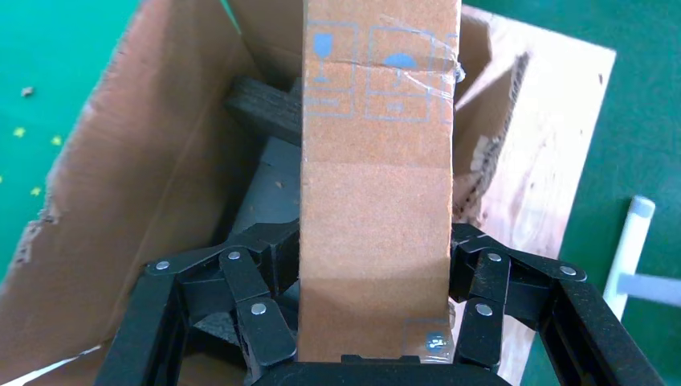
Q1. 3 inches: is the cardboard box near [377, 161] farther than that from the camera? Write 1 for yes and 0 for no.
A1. 1

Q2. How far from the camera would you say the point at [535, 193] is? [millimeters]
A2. The distance from the camera to the point at [535, 193] is 1000 millimeters.

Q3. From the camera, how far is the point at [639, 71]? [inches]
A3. The range from the camera to the point at [639, 71] is 49.6 inches.

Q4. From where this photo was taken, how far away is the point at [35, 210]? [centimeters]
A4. The point at [35, 210] sits 48.6 centimeters from the camera.

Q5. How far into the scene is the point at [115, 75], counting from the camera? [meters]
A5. Seen from the camera, the point at [115, 75] lies at a depth of 0.271 meters.

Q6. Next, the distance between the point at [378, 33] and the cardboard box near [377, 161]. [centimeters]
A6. The direct distance between the point at [378, 33] and the cardboard box near [377, 161] works out to 4.1 centimeters.

